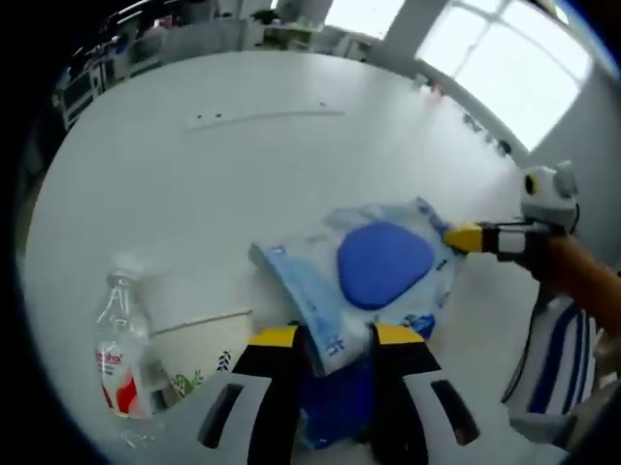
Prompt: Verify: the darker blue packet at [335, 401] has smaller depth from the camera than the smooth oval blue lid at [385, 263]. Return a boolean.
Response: True

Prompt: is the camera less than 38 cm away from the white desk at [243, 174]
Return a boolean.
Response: True

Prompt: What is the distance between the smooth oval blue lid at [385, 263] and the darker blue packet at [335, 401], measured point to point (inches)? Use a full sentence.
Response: From the smooth oval blue lid at [385, 263] to the darker blue packet at [335, 401] it is 4.6 in.

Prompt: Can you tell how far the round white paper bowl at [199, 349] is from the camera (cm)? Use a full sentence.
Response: The round white paper bowl at [199, 349] has a depth from the camera of 7.5 cm.

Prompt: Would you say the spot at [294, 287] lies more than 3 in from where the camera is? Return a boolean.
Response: True

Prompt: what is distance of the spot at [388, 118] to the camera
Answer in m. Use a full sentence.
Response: From the lens, the spot at [388, 118] is about 0.404 m away.

